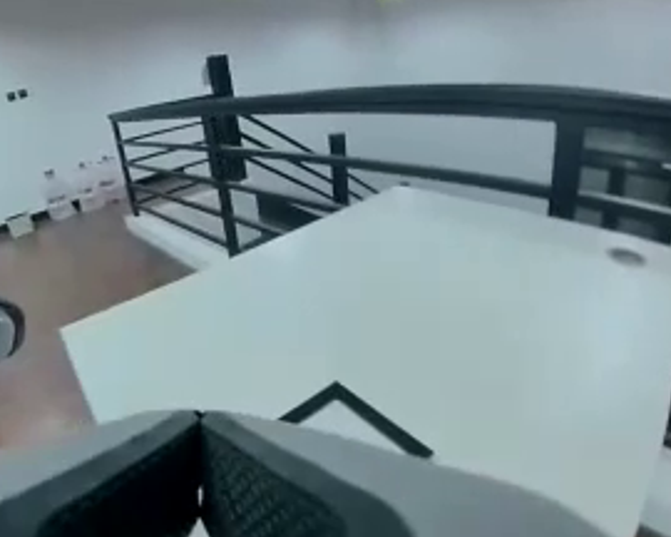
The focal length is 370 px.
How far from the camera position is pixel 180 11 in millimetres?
3192

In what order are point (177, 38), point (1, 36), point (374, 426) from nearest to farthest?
point (374, 426) → point (1, 36) → point (177, 38)

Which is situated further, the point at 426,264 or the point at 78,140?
the point at 78,140

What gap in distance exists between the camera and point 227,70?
2.900 metres

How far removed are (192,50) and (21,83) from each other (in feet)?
6.112

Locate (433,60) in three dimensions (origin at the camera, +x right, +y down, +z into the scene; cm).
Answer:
(140.6, -261.3, 462.8)

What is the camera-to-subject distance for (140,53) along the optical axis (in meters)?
3.062

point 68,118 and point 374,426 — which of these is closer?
point 374,426

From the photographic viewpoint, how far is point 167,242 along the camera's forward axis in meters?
2.243

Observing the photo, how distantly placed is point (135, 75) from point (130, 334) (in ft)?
12.381

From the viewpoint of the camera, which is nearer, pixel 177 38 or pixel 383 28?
pixel 177 38

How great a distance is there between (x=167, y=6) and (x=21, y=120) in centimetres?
197.6

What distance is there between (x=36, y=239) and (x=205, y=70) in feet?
7.131

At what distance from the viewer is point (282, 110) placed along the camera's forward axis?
1.270 meters

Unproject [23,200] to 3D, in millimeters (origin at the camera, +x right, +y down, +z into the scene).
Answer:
(-2901, -607, 2675)

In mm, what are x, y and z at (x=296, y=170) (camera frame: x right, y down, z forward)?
(-393, -1077, 4071)

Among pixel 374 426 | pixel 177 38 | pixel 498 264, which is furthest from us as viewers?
pixel 177 38

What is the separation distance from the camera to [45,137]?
2.672 meters

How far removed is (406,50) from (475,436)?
213.51 inches

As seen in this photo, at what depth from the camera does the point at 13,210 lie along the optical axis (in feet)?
8.615

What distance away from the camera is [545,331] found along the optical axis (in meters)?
0.448

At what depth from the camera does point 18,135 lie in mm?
2475

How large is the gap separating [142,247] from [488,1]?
474.2 centimetres
